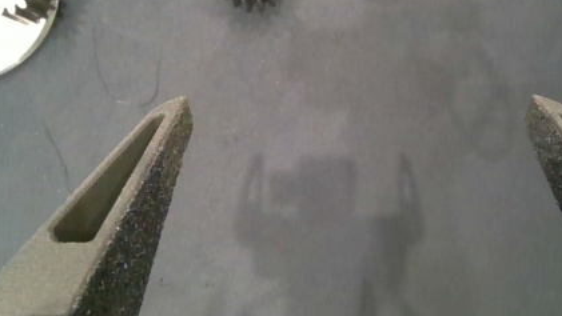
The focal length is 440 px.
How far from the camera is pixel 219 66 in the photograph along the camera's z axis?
1.033 feet

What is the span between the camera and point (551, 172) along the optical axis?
0.107m

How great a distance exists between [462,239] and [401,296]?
0.060 meters

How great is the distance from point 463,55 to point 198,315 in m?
0.267

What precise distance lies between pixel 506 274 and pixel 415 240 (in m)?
0.070

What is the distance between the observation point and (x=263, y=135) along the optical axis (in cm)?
31.3

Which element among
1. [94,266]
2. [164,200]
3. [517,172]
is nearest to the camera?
[94,266]

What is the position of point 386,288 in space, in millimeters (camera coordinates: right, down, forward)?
(75, 93, 309)

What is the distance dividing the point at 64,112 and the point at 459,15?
29.6cm

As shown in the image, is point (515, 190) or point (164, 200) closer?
point (164, 200)

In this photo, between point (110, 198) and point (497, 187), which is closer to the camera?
point (110, 198)

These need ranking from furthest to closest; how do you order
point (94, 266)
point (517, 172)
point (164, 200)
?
1. point (517, 172)
2. point (164, 200)
3. point (94, 266)

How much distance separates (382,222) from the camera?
1.011 feet

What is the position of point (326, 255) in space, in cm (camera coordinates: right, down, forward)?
(3.3, 6.9, 31.2)

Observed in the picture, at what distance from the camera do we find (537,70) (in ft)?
0.976

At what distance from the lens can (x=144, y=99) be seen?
1.047ft

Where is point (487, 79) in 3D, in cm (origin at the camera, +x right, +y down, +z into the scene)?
(15.1, -5.7, 30.0)

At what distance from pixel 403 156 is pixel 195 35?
0.572 feet

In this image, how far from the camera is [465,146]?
30.2cm

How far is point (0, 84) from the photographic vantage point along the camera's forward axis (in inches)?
12.89

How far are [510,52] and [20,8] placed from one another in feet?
1.108

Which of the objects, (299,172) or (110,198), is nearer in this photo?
(110,198)

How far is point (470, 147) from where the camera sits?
302mm
